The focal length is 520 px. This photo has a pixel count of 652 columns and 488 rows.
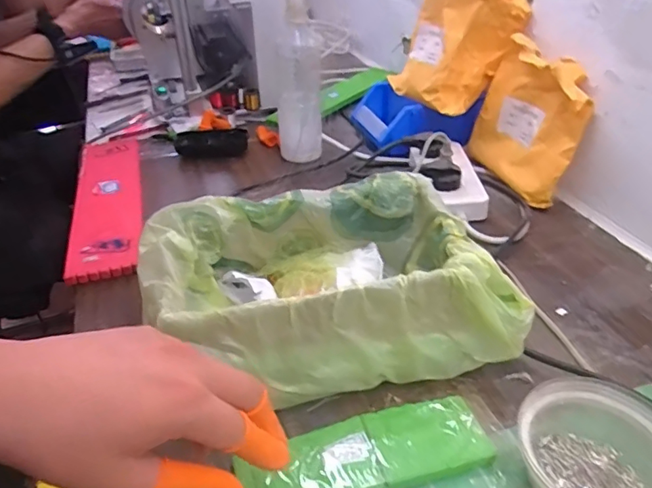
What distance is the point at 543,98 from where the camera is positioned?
629 mm

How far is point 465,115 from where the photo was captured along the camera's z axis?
2.409 feet

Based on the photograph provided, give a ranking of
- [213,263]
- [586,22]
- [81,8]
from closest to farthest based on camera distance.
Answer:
[213,263], [586,22], [81,8]

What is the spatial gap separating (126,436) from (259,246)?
9.82 inches

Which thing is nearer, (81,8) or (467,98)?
(467,98)

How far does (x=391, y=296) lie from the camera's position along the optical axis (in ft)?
1.237

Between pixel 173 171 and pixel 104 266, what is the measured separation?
0.240 m

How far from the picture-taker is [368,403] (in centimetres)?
41.6

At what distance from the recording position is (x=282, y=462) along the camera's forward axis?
11.97 inches

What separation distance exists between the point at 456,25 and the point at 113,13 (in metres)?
0.606

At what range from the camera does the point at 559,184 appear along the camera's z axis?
2.156 ft

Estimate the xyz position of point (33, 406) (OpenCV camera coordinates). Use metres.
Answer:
(-0.129, 0.072, 0.228)

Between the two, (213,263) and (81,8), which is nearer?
(213,263)

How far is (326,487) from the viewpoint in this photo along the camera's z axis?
13.50 inches

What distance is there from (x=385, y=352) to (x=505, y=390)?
110mm

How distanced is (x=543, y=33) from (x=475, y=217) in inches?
9.67

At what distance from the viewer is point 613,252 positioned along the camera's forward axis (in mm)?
577

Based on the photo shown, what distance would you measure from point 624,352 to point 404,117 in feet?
1.365

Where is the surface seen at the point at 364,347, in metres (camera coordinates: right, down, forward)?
(0.029, 0.078, 0.396)

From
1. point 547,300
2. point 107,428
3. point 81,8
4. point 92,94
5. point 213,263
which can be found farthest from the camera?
point 92,94

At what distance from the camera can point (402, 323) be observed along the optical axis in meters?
0.392

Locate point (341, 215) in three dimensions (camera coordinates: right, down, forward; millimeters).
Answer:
(14, -26, 470)

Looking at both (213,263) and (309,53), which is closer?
(213,263)
